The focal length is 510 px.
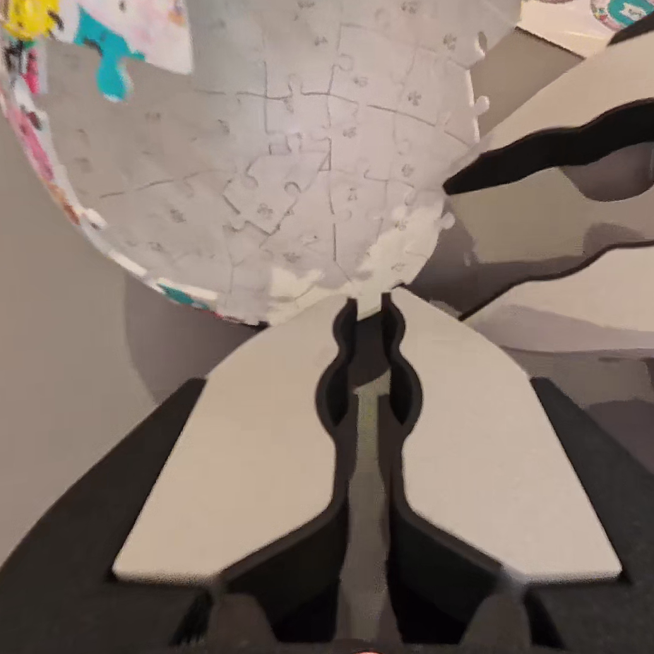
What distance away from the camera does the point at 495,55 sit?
239mm

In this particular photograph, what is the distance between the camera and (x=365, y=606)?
0.15 metres

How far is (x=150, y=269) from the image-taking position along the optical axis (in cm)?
12.0

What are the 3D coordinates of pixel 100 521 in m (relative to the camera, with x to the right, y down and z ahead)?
(-0.030, 0.026, 0.072)

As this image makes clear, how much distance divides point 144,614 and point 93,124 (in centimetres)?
8.5

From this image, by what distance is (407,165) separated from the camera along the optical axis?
0.497 ft

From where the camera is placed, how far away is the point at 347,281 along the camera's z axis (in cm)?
14.8

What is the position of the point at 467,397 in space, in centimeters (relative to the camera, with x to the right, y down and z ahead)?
(2.6, 1.3, 8.8)

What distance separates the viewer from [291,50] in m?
0.12

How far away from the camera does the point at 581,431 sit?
79 millimetres

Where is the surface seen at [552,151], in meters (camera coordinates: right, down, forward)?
(0.065, -0.050, 0.139)

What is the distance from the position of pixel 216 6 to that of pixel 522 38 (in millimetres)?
207

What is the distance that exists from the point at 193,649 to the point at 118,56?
0.09 metres

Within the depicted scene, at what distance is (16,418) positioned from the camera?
17.9cm

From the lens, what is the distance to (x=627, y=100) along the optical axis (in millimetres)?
123
